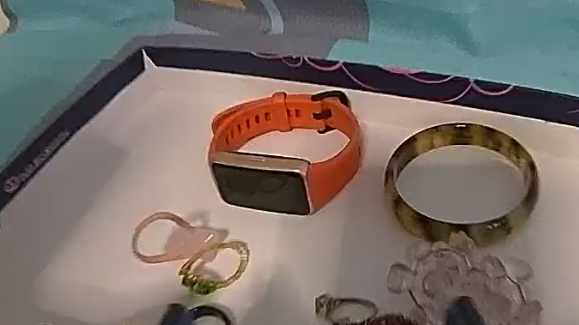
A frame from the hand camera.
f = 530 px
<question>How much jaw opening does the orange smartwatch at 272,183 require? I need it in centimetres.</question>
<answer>Roughly 6.2 cm.</answer>
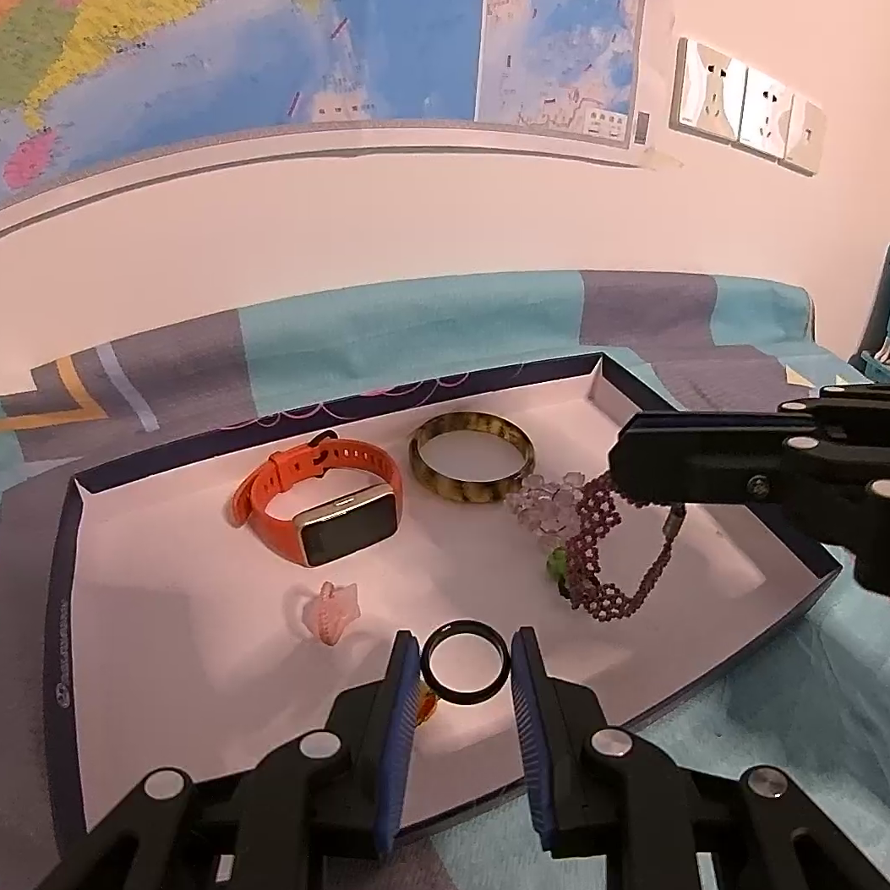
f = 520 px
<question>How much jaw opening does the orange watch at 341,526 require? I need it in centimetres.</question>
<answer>Roughly 6.9 cm.</answer>
